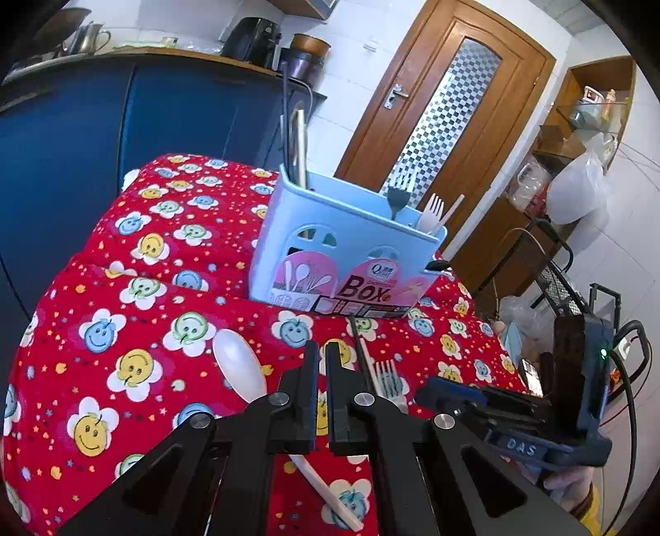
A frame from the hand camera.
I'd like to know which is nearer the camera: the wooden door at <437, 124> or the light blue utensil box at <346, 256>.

The light blue utensil box is in front.

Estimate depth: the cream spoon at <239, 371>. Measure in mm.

Its depth is about 152 millimetres.

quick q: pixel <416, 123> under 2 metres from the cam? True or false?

True

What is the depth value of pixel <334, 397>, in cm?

8.0 centimetres, roughly.

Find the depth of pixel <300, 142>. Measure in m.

0.185 metres or so.

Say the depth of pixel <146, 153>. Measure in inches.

I'd say 19.6 inches.

